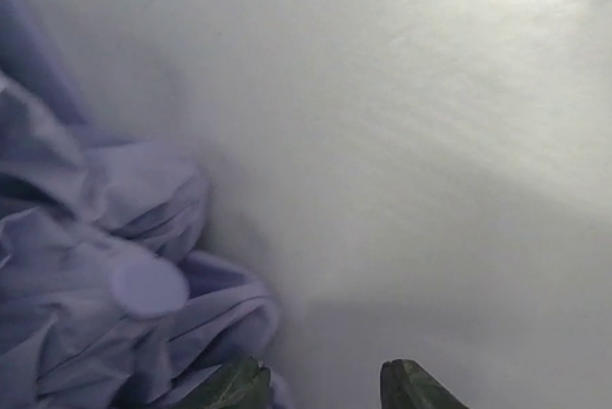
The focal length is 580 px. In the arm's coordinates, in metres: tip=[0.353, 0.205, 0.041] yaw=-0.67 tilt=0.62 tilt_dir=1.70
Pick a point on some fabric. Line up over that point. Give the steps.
Fabric: at (2, 307)
Where the gripper would land: (366, 317)
Gap right in the image: about -0.066 m
Gap up in the image: about 0.018 m
Image right, in the arm's axes = (cos(yaw), sin(yaw)) = (cos(-0.67), sin(-0.67)) = (0.784, -0.621)
Image up, in the arm's axes = (-sin(yaw), cos(yaw)) = (0.621, 0.784)
Move = gap right * image right + gap up * image up = -0.066 * (0.784, -0.621) + 0.018 * (0.621, 0.784) = (-0.041, 0.055) m
New position = tip + move = (0.353, 0.205) + (-0.041, 0.055) = (0.312, 0.260) m
Length of the move = sqrt((-0.041)^2 + 0.055^2) = 0.069 m
Lined up before moving (within 0.02 m)? 0.069 >= 0.02, so no
